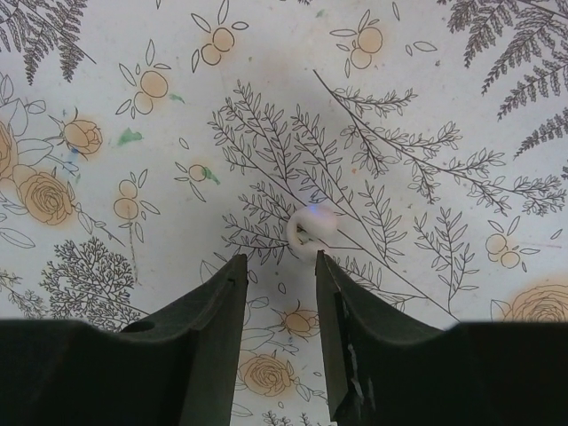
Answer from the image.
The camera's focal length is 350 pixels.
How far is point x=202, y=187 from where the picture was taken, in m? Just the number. 0.164
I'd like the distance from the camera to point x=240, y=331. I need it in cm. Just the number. 12.2
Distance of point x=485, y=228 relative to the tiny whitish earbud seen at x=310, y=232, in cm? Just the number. 7.9
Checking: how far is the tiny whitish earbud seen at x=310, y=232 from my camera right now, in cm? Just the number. 16.2
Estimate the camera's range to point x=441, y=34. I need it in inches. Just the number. 5.4
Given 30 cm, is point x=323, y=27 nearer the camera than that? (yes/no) Yes
